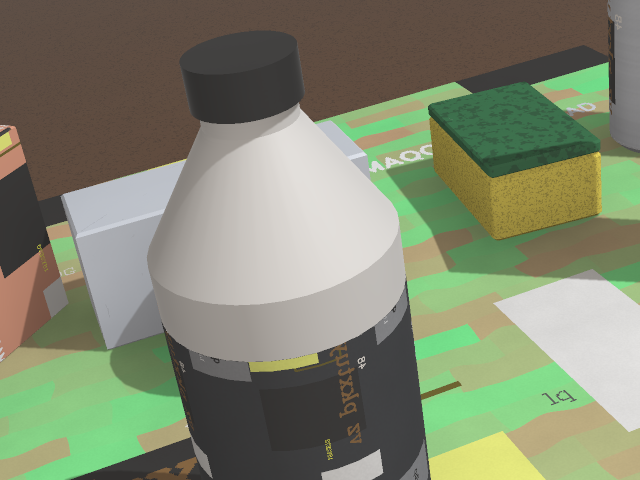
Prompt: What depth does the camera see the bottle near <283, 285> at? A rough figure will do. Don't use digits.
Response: Two hundred seventy-four millimetres.

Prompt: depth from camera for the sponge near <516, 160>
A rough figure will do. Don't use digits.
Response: Five hundred four millimetres.

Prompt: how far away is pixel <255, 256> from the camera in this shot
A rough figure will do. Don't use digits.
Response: Two hundred seventy-four millimetres.

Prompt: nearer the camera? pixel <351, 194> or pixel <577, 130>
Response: Pixel <351, 194>.

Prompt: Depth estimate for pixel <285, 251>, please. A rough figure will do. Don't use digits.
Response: Two hundred seventy-four millimetres.

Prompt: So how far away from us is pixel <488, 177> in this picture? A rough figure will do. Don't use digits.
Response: Five hundred eight millimetres.

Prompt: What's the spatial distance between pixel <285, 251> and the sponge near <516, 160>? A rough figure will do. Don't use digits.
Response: Two hundred fifty-two millimetres.

